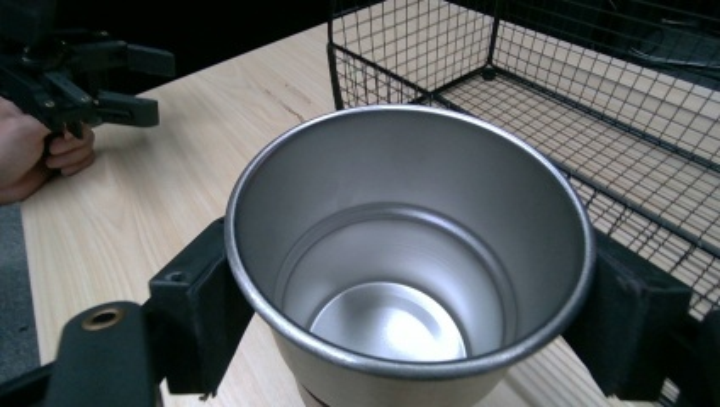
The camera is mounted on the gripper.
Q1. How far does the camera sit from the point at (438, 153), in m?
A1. Approximately 0.105 meters.

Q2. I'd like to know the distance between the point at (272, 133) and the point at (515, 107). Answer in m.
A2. Close to 0.249 meters.

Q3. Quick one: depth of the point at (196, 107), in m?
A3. Looks like 0.428 meters.

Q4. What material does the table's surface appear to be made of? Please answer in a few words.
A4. Light-coloured wood

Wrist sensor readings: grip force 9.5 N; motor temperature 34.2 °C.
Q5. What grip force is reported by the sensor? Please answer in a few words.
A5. 9.5 N

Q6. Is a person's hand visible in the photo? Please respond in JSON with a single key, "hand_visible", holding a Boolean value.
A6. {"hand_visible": true}

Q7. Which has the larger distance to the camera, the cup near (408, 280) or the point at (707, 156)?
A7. The farther one is the point at (707, 156).

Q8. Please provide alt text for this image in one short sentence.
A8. An empty metallic cup stands between black gripper jaws, with a black wire basket behind it.

